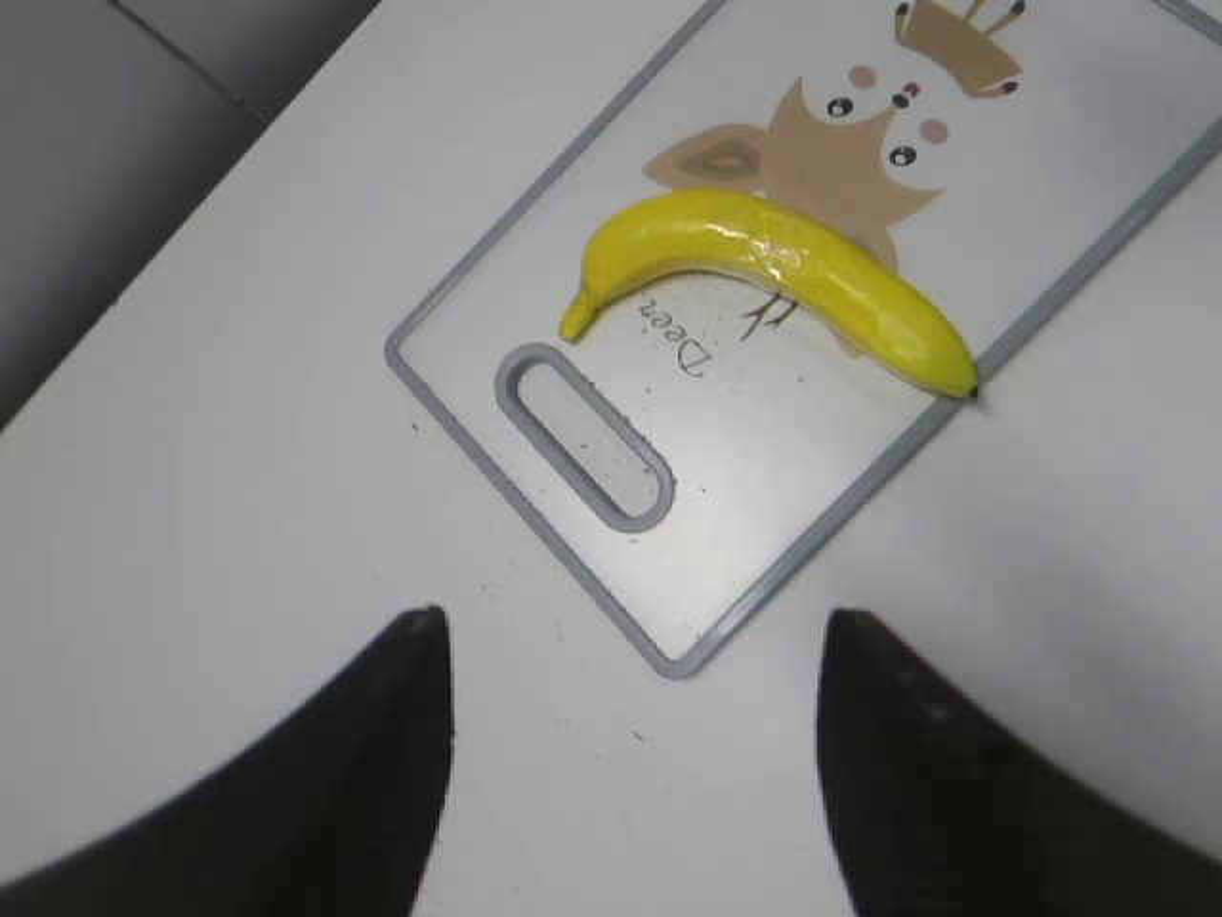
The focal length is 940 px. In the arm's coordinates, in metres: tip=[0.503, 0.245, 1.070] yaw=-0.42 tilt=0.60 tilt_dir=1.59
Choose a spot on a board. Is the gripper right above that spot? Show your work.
Board: at (631, 575)
Where the gripper would land: (816, 613)
Error right in the image ≈ -0.080 m
Error up in the image ≈ 0.015 m
Image right, in the arm's axes = (cos(yaw), sin(yaw)) = (cos(-0.42), sin(-0.42)) = (0.913, -0.408)
Image up, in the arm's axes = (-sin(yaw), cos(yaw)) = (0.408, 0.913)
Move = error right · image right + error up · image up = -0.080 · (0.913, -0.408) + 0.015 · (0.408, 0.913) = (-0.067, 0.046) m
Goal = tip + move = (0.503, 0.245) + (-0.067, 0.046) = (0.436, 0.291) m
Length of the move = √((-0.067)² + 0.046²) = 0.081 m
Lined up (within 0.02 m)? 0.081 ≥ 0.02, so no
